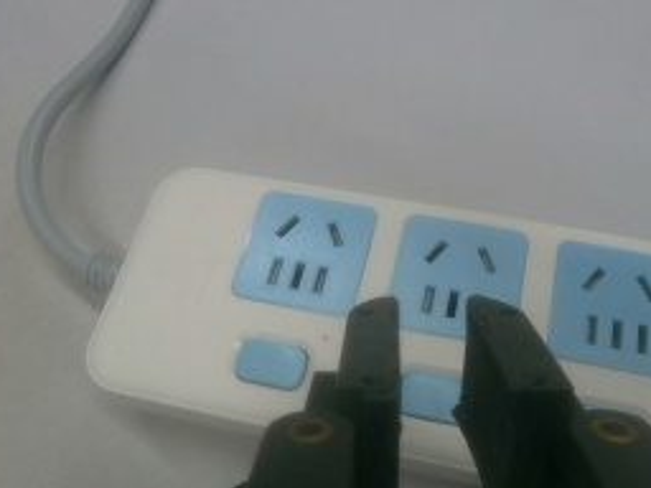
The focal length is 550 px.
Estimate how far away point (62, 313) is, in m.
0.179
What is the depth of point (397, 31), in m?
0.221
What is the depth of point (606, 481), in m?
0.061
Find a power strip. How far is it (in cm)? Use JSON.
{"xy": [263, 252], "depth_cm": 15.2}
